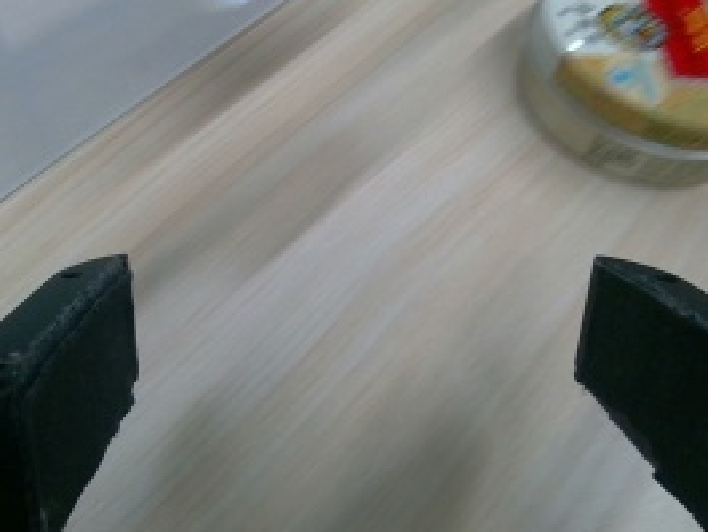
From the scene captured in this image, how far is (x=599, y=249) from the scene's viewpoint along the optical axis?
0.153 meters

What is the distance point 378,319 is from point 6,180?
0.340 ft

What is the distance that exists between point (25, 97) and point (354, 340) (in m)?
0.117

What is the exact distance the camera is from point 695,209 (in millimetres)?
162

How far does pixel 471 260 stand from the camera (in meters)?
0.148

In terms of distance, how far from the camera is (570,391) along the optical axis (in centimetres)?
13.5

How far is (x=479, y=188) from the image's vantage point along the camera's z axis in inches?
6.25

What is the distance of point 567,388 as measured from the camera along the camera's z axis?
0.135 meters

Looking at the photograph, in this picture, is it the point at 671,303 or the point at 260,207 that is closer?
the point at 671,303

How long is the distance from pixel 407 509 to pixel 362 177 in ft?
0.270

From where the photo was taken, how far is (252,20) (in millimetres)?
180

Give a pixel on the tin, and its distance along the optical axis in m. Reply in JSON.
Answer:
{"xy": [671, 62], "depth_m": 0.151}

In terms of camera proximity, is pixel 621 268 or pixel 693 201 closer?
pixel 621 268

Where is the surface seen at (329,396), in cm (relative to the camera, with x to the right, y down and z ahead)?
(-0.6, 2.9, 12.9)

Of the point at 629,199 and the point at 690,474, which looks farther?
the point at 629,199

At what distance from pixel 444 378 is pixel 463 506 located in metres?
0.027

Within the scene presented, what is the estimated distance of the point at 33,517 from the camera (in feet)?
0.207

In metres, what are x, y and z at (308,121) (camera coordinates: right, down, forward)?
(-0.013, -0.041, 0.164)
